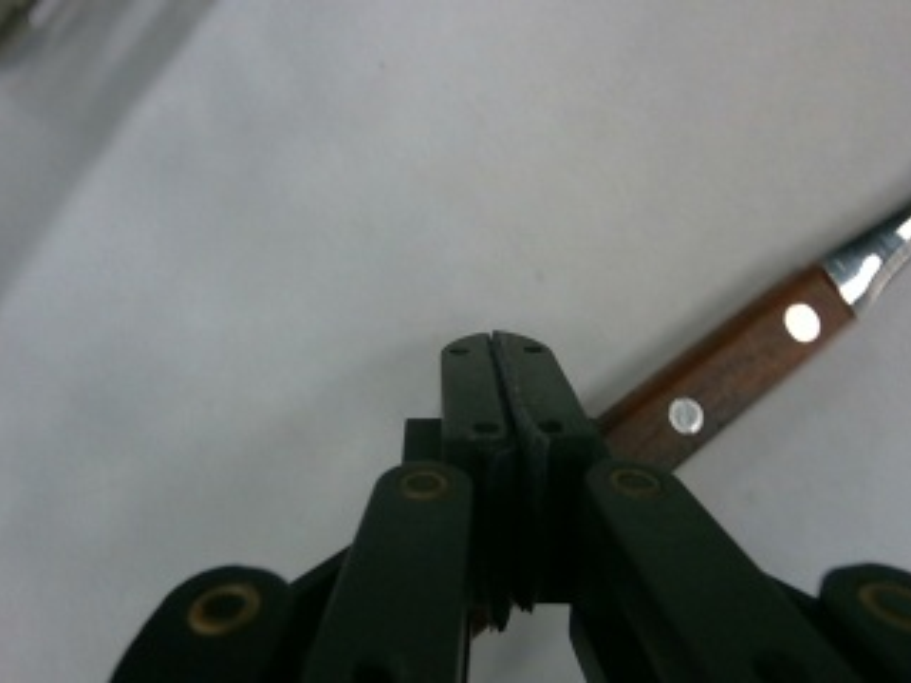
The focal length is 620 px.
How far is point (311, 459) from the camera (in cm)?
10.9
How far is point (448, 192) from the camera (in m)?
0.114
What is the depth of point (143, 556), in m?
0.106
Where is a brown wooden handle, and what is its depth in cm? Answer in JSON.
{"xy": [673, 414], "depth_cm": 9.9}
